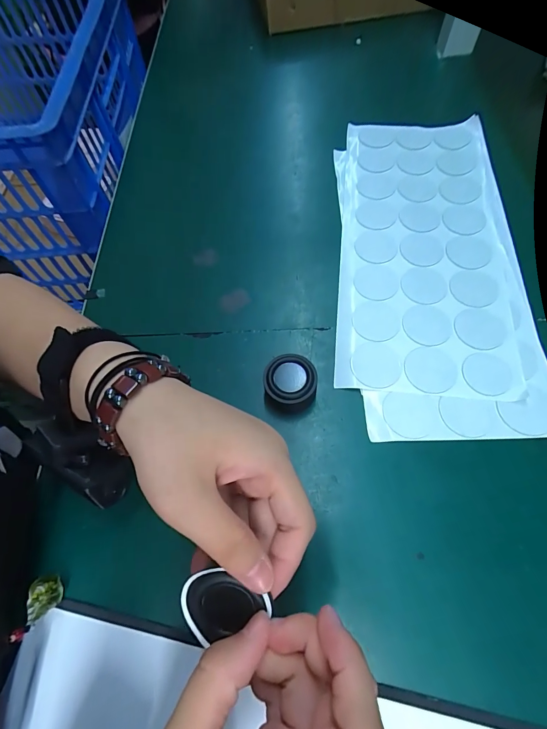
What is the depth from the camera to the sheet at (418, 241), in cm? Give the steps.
Opposite edges: (472, 116), (474, 399)
True size across the line of sight: about 25.9 cm
Size in the image = sqrt((474 - 472)^2 + (399 - 116)^2) = 283 px
Focal length: about 350 px
Distance = focal length * true size / size in the image = 350 * 25.9 / 283 = 32.0 cm
